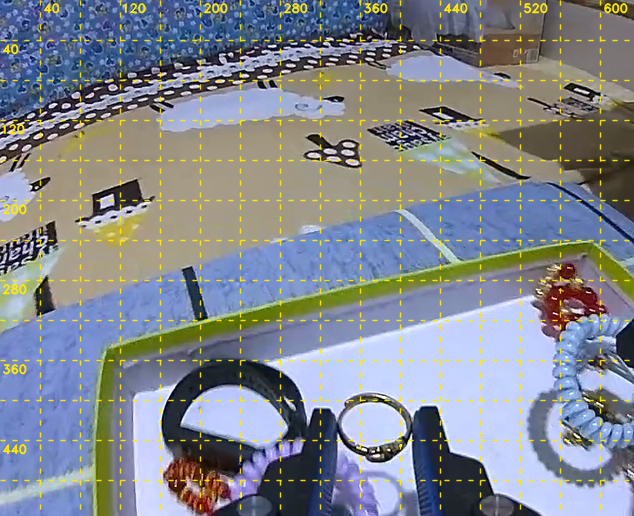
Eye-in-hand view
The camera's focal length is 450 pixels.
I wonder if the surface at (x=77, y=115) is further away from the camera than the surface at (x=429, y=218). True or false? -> True
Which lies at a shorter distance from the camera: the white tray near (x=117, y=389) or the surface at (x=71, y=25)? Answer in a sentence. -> The white tray near (x=117, y=389) is closer.
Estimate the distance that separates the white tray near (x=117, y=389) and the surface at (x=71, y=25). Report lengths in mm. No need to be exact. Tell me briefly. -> Roughly 1126 mm in a straight line.
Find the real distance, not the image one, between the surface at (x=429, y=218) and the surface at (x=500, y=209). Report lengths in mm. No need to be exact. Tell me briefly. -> Roughly 62 mm in a straight line.
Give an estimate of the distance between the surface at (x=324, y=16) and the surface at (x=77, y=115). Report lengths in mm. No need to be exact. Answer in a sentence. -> I'd say 768 mm.
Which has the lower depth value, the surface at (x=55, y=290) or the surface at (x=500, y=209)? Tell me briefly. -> Going with the surface at (x=500, y=209).
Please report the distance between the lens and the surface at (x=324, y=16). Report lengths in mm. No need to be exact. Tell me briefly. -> Roughly 1230 mm from the viewpoint.
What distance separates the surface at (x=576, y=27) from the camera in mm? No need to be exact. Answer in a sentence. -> The camera is 1044 mm from the surface at (x=576, y=27).
